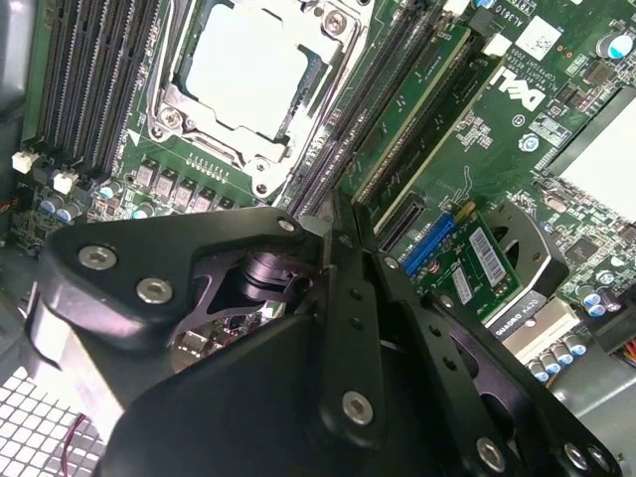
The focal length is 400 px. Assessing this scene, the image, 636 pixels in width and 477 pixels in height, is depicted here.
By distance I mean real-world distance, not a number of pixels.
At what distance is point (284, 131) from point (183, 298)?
11.8cm

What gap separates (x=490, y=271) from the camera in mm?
144

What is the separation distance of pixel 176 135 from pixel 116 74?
0.117 ft

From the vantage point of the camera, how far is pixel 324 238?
0.129 meters

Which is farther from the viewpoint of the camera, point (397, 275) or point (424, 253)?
point (424, 253)

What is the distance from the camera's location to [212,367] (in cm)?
6.8

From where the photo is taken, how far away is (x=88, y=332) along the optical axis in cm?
6.9

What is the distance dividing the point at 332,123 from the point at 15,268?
0.200m

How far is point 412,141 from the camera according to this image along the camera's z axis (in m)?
0.168

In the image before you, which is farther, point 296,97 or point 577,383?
point 577,383

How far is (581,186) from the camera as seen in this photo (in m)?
0.168

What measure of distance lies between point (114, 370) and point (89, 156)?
16.2 centimetres

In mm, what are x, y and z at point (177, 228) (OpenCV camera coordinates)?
(-32, -2, 92)

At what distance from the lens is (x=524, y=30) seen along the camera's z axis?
0.151 m

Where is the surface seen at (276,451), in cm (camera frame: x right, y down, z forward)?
(-0.6, 3.3, 5.9)

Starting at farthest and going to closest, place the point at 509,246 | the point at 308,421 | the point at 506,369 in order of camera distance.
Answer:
the point at 509,246, the point at 506,369, the point at 308,421

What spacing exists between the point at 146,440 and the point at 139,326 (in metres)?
0.020

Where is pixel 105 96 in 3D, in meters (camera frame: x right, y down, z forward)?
(-0.097, -0.064, 0.179)

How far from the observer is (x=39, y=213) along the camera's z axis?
22.0 cm

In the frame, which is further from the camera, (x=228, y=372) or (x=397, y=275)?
(x=397, y=275)

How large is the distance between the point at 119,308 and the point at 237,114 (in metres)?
0.125

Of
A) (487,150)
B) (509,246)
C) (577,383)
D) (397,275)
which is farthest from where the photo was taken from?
(577,383)

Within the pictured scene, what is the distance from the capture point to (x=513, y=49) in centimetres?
15.5
